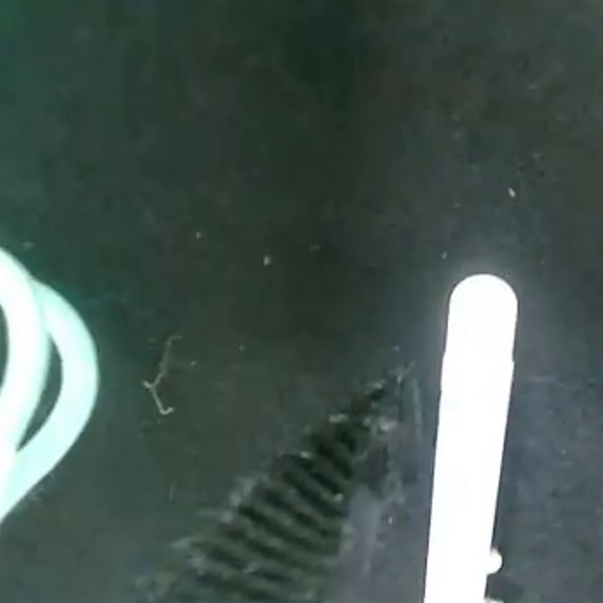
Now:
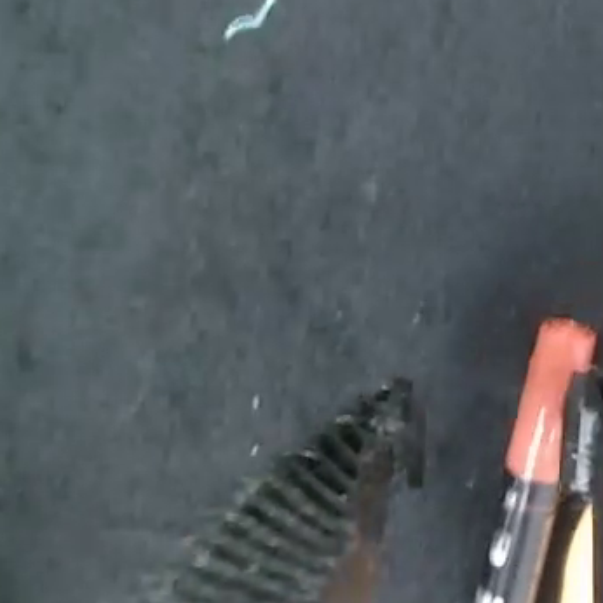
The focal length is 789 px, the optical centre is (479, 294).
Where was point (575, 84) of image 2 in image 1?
out of view
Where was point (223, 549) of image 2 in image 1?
on the gripper
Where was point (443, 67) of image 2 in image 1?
out of view
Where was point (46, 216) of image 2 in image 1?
out of view
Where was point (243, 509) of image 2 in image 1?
on the gripper
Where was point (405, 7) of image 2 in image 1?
out of view
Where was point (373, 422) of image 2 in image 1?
on the gripper
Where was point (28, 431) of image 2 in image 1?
out of view
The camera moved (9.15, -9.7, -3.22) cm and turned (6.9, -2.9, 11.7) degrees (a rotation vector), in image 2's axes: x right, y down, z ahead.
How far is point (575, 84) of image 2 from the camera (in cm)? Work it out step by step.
Match in image 1: out of view, so can't triangulate
Depth ≈ 12.0 cm
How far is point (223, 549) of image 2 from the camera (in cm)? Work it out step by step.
Match in image 1: it moves with the camera, so can't triangulate
Depth ≈ 9.2 cm
